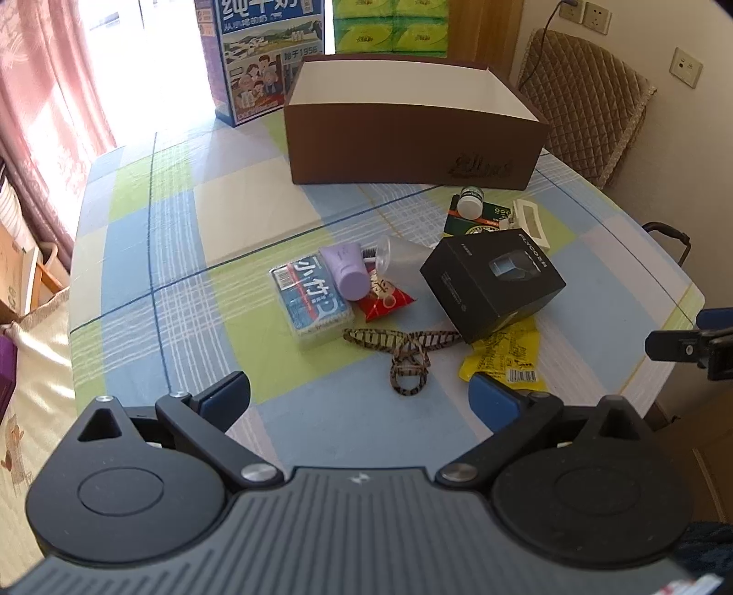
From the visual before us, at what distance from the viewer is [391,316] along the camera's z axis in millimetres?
327

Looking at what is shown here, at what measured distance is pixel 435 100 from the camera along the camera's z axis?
0.57 metres

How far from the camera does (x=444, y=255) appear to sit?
0.27m

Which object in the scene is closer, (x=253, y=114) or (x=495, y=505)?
(x=495, y=505)

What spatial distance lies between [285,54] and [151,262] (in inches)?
17.68

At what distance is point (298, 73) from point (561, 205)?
0.45 m

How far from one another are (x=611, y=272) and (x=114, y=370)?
603mm

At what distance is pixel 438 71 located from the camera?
51.6 centimetres

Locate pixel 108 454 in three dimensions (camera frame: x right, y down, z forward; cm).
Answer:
(-5.6, 3.7, 5.4)

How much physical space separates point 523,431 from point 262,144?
1.841ft

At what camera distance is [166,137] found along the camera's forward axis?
55.5 centimetres

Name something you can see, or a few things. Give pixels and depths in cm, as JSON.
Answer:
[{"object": "bench", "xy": [183, 220], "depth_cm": 40.9}]

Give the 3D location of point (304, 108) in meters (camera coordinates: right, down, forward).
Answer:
(-0.064, -0.213, 0.352)

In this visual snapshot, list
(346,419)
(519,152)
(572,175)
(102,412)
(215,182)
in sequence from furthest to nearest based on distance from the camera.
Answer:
(572,175) > (215,182) > (519,152) > (346,419) > (102,412)

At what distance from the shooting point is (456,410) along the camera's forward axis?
26.9cm

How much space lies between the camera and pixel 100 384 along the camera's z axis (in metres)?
0.27

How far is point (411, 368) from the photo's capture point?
10.59 inches
